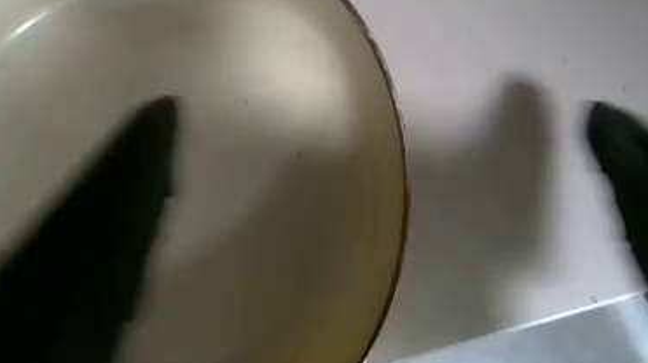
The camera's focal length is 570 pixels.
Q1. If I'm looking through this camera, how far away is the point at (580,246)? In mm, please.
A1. 168 mm

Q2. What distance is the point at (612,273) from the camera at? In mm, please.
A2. 166 mm

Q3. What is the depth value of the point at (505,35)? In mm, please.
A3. 179 mm

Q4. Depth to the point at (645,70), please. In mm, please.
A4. 169 mm

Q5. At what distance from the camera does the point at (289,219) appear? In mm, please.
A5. 173 mm

